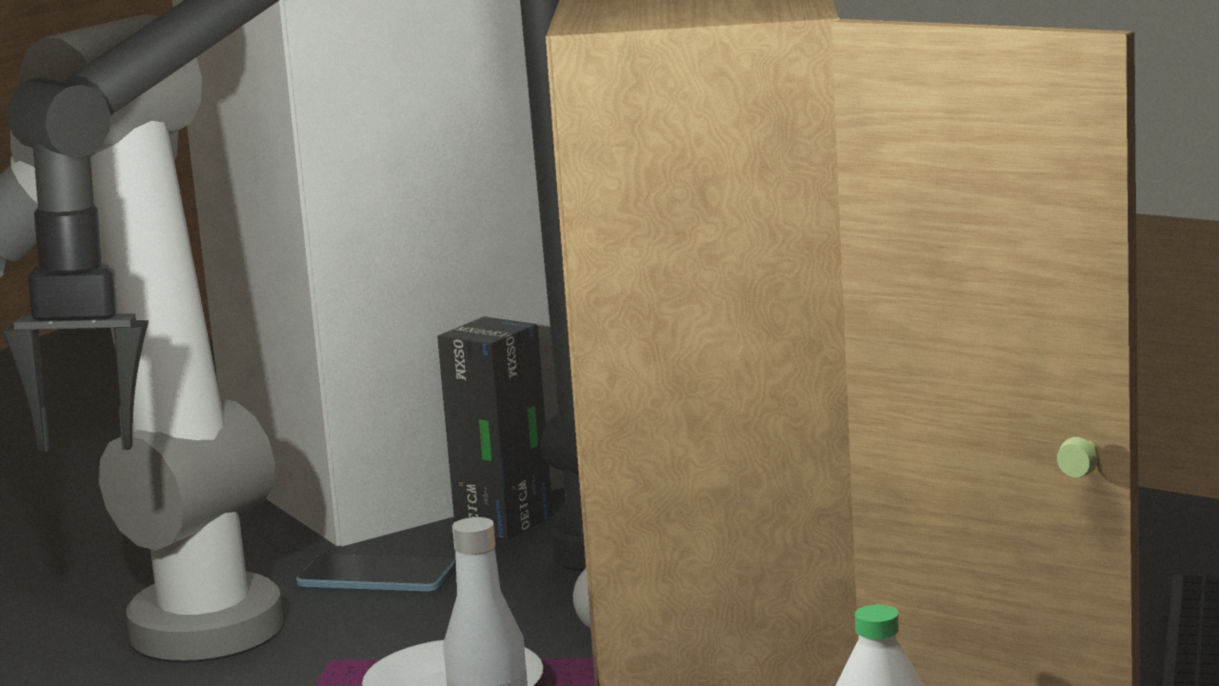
Operator: How far away does the box at pixel x=495, y=423 sit from the point where this was shot? Reply in plain English.
Robot: From where the picture was taken, the box at pixel x=495, y=423 is about 2.41 meters away.
Operator: please estimate depth for the bottle at pixel x=481, y=615
Reply in plain English.
Robot: In camera coordinates, the bottle at pixel x=481, y=615 has a depth of 1.82 meters.
Operator: What's the distance from my viewpoint to the phone at pixel x=376, y=573? Reply in plain English.
Robot: Seen from the camera, the phone at pixel x=376, y=573 lies at a depth of 2.36 meters.
Operator: Of the spot at pixel x=428, y=642 and the spot at pixel x=429, y=528, which is a longer way from the camera? Reply in plain English.
Robot: Between the spot at pixel x=428, y=642 and the spot at pixel x=429, y=528, the one lying at greater depth is the spot at pixel x=429, y=528.
Operator: How far from the camera would you say the spot at pixel x=106, y=10 is? Reply in plain English.
Robot: Measured from the camera, the spot at pixel x=106, y=10 is 5.19 meters away.
Operator: Tell me if the spot at pixel x=691, y=657 is nearer to the camera than 4 meters. Yes or no?
Robot: yes
Operator: What's the distance from my viewpoint to the spot at pixel x=404, y=649? Reply in plain English.
Robot: Seen from the camera, the spot at pixel x=404, y=649 lies at a depth of 2.15 meters.
Operator: Estimate, in the real 3D scene, the distance from the phone at pixel x=376, y=573 to the box at pixel x=495, y=423. Reply in plain English.
Robot: The box at pixel x=495, y=423 lies at a distance from the phone at pixel x=376, y=573 of about 0.18 meters.
